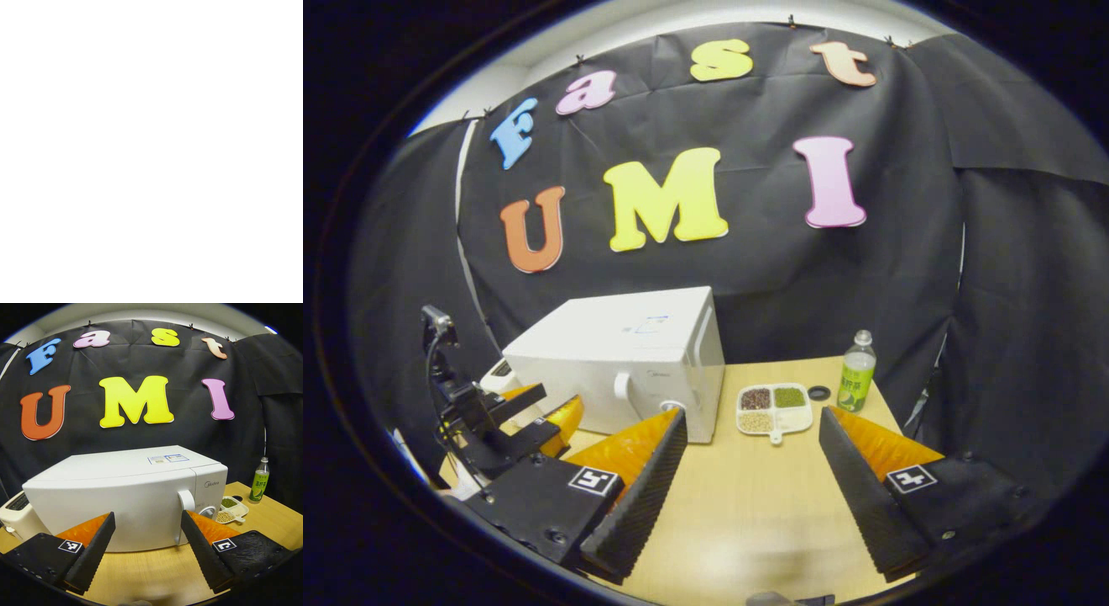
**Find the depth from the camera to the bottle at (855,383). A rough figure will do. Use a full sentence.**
The estimated depth of the bottle at (855,383) from the camera is 40cm.

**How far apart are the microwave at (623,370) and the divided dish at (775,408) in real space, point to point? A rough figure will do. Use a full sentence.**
The distance of the microwave at (623,370) from the divided dish at (775,408) is about 32cm.

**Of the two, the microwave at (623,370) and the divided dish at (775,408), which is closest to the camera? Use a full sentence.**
The microwave at (623,370) and the divided dish at (775,408) differ in depth, and the closer of them is the microwave.

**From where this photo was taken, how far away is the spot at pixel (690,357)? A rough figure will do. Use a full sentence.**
The spot at pixel (690,357) sits 41cm from the camera.

